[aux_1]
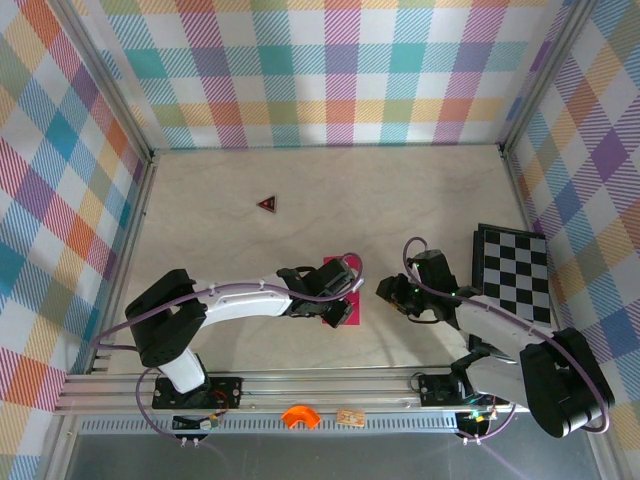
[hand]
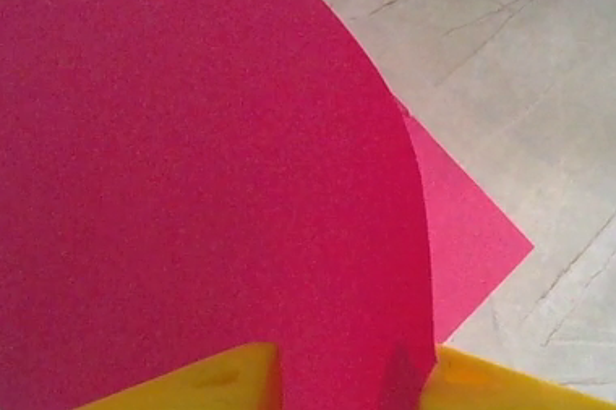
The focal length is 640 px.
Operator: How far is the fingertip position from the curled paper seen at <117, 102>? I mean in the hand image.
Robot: 6.5 cm
